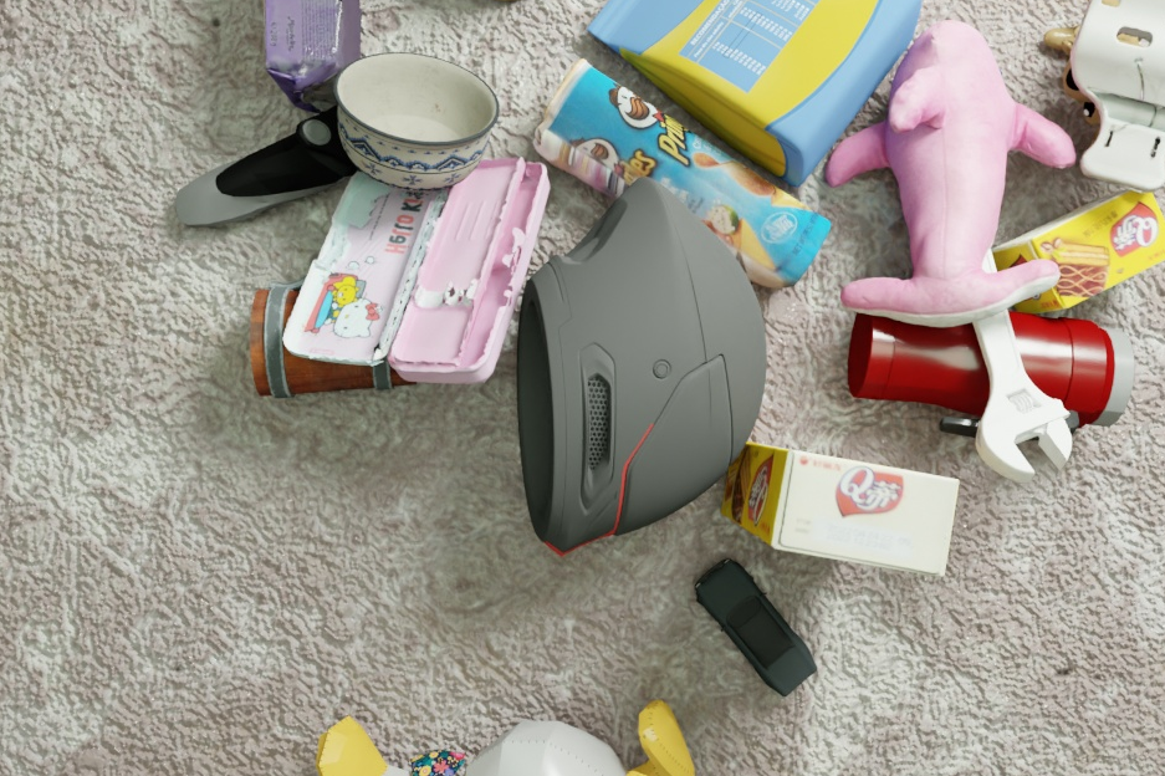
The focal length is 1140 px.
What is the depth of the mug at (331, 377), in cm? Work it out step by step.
Edge pixels: (253, 382), (412, 383)
Physical size across the line of sight ≈ 11.8 cm
Size in pixels = √((412 − 253)² + (383 − 382)²) = 159 px
Distance from the camera = focal length × physical size ÷ size in pixels = 1140 × 11.8 ÷ 159 = 84.6 cm
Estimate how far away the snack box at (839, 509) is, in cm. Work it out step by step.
Edge pixels: (724, 491), (952, 530)
Physical size across the line of sight ≈ 16.0 cm
Size in pixels = √((952 − 724)² + (530 − 491)²) = 231 px
Distance from the camera = focal length × physical size ÷ size in pixels = 1140 × 16.0 ÷ 231 = 79.0 cm
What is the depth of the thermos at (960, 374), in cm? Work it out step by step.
Edge pixels: (849, 345), (1133, 381)
Physical size across the line of sight ≈ 21.8 cm
Size in pixels = √((1133 − 849)² + (381 − 345)²) = 286 px
Distance from the camera = focal length × physical size ÷ size in pixels = 1140 × 21.8 ÷ 286 = 86.9 cm
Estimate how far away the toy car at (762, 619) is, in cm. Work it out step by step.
Edge pixels: (706, 570), (801, 683)
Physical size across the line of sight ≈ 11.3 cm
Size in pixels = √((801 − 706)² + (683 − 570)²) = 148 px
Distance from the camera = focal length × physical size ÷ size in pixels = 1140 × 11.3 ÷ 148 = 87.0 cm
